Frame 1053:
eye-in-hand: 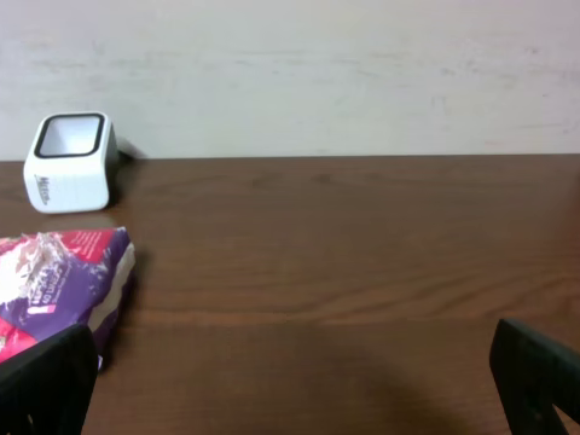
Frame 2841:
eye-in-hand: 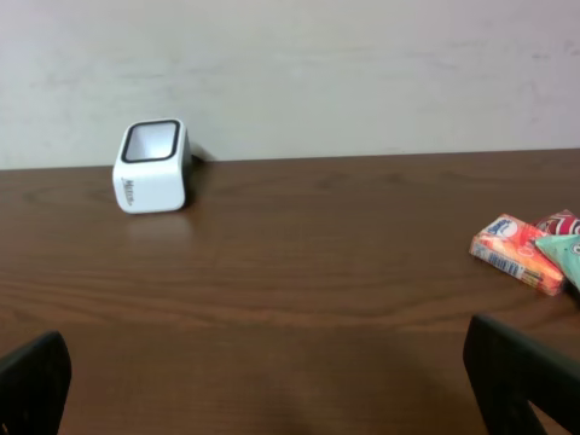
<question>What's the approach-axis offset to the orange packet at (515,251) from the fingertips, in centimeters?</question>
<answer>22.4 centimetres.</answer>
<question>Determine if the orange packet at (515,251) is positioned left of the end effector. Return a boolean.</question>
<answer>False</answer>
